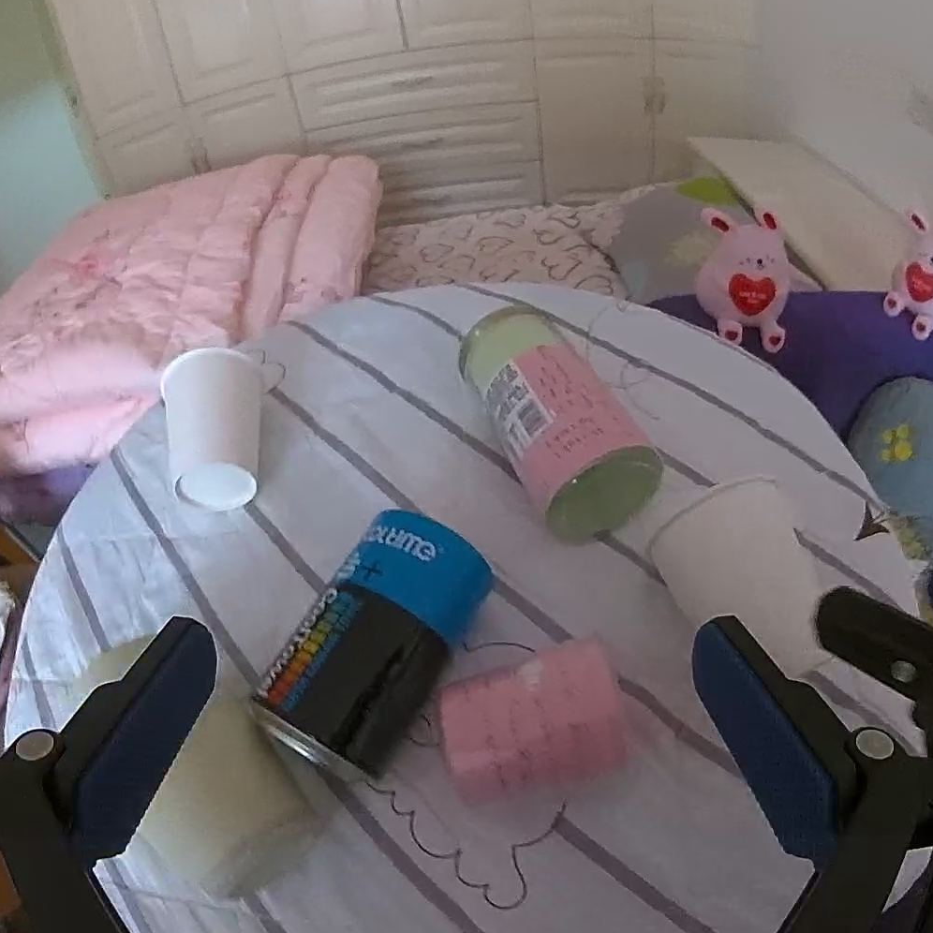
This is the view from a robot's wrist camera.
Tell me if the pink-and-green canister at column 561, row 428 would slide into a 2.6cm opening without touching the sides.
no
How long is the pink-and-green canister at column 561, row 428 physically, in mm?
That's around 145mm.
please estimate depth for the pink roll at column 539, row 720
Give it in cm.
Roughly 18.6cm.
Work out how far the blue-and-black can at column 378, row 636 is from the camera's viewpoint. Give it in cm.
It's about 21.4cm away.
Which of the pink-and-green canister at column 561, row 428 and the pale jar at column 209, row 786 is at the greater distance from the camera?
The more distant is the pink-and-green canister.
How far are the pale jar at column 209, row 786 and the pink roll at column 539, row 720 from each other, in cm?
Best guess: 12.4cm.
